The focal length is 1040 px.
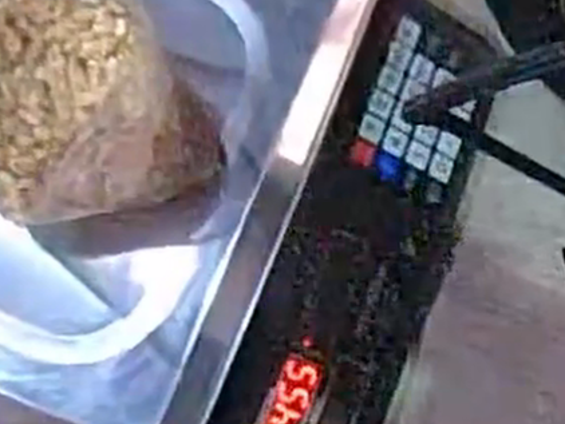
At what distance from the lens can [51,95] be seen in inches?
20.80

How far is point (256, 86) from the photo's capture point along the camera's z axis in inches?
22.91

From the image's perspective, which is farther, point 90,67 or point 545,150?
point 545,150

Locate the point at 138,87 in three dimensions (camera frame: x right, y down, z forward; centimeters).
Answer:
(-7.2, -6.2, 51.3)

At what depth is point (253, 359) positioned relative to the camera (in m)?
0.571

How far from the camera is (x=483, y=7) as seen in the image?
692mm

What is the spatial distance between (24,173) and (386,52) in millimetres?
236

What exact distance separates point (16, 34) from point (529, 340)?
1.155 ft

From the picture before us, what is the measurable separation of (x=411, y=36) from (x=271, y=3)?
94 mm

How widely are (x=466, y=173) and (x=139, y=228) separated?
0.213 metres

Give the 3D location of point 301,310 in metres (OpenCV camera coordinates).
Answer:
(0.011, 0.054, 0.583)

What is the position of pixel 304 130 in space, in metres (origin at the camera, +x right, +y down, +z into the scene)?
(0.012, -0.046, 0.575)

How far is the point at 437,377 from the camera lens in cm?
63.7

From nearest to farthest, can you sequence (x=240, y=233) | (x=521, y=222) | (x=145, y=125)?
(x=145, y=125)
(x=240, y=233)
(x=521, y=222)

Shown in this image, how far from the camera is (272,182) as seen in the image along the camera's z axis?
0.572 metres

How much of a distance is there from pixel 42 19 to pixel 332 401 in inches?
10.31

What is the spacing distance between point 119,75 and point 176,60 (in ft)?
0.257

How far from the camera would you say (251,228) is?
56.9 cm

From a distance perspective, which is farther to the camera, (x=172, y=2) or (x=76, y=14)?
(x=172, y=2)

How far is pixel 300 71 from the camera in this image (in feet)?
1.909

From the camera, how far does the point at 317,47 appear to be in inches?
22.79

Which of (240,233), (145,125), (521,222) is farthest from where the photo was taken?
(521,222)
